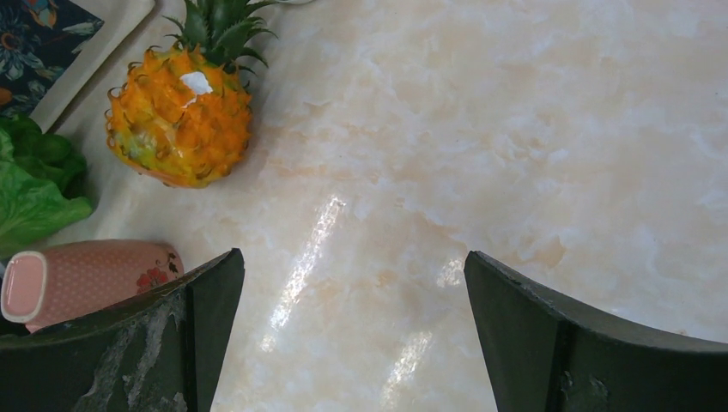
Which direction, right or left, would you tug the lettuce seen at (44,205) to get it farther from the middle of the image?

Left.

If the pineapple seen at (178,115) is dragged toward the pink mug seen at (67,281), which side of the pineapple seen at (178,115) leads, left or right?

Left.

Looking from the camera, should the label 'the pineapple seen at (178,115) is on the right of the pink mug seen at (67,281)' be rejected?

No.

In top-left-origin pixel coordinates, would checking whether the y of the pineapple seen at (178,115) exceeds the y of the pink mug seen at (67,281) return true?

No.

